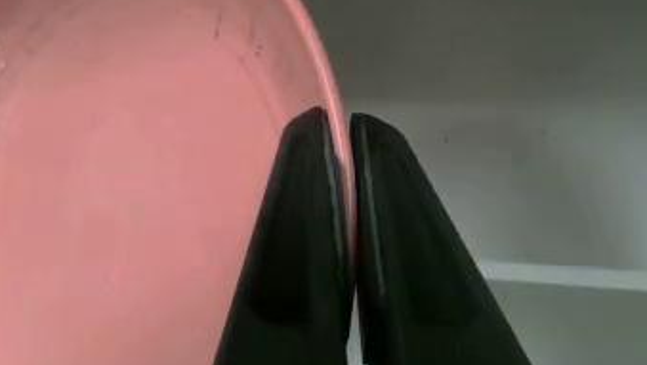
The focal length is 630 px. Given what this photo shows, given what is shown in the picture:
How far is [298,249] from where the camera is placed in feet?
0.314

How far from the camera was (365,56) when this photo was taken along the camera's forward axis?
35.2 centimetres

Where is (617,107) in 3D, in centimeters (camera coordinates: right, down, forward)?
(13.3, -3.4, 28.6)

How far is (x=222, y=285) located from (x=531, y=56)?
22.6 cm

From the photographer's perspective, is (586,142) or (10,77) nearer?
(10,77)

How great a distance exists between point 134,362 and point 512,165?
0.188 meters

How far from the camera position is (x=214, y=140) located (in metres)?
0.156

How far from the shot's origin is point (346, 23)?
1.218ft

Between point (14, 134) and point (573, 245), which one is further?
point (573, 245)

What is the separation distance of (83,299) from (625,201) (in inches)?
8.39

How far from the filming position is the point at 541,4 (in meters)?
0.334

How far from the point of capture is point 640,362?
0.489m

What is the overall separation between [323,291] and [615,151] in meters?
0.226

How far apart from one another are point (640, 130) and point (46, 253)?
0.801 feet

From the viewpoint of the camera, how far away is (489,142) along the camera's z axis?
0.964 ft

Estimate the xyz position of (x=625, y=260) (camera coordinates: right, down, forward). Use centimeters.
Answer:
(11.8, 3.1, 25.1)

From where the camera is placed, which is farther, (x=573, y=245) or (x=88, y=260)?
(x=573, y=245)

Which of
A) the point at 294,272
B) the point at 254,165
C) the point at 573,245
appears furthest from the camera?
the point at 573,245

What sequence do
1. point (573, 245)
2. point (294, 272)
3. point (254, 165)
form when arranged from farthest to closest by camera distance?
point (573, 245) > point (254, 165) > point (294, 272)

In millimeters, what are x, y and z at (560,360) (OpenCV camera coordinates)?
(187, 141, 510)

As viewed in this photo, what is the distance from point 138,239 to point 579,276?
0.175 meters

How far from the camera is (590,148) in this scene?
27.9 cm

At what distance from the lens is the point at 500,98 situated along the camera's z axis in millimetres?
306
